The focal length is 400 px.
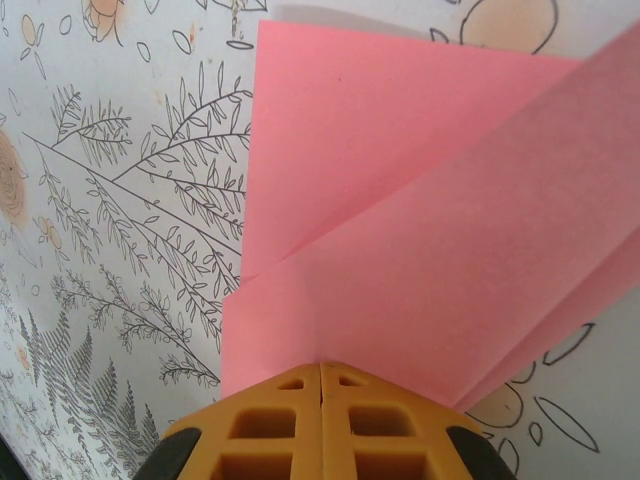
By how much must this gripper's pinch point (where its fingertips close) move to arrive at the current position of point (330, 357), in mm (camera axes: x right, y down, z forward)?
(2, -7, -5)

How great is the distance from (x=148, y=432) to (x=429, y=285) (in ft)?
0.47

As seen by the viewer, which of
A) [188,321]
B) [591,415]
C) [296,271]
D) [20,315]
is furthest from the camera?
[20,315]

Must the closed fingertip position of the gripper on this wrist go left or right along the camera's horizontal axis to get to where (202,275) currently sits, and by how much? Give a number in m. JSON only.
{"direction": "left", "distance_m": 0.034}

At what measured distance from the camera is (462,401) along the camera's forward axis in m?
0.07

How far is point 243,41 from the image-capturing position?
0.08m

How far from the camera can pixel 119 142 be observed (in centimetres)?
11.8

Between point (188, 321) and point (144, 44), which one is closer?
point (144, 44)

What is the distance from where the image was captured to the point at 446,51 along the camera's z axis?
60 mm

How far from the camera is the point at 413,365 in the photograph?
7.7cm

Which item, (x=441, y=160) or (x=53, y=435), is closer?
(x=441, y=160)

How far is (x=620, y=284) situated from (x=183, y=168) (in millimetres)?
96

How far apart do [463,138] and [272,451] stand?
0.186ft

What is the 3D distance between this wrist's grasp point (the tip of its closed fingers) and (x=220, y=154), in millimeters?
60

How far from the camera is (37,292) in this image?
193 millimetres

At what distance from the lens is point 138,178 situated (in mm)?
117

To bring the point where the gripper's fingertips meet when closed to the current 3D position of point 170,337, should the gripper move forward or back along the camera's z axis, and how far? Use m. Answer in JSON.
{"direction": "forward", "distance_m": 0.037}

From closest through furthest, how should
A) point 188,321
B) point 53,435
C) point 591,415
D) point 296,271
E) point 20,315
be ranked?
point 591,415
point 296,271
point 188,321
point 20,315
point 53,435

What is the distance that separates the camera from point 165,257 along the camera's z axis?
119 millimetres

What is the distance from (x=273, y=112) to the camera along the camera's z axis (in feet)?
0.27

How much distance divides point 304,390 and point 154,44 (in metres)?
0.09

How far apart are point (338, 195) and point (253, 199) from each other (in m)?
0.02

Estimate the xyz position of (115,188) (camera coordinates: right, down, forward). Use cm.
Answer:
(-6.6, -1.6, 12.6)

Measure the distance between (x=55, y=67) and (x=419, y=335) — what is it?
0.461 ft

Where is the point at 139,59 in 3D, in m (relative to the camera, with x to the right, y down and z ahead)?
(-0.048, -0.047, 0.103)

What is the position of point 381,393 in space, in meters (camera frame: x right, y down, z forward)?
(0.012, 0.029, 0.075)
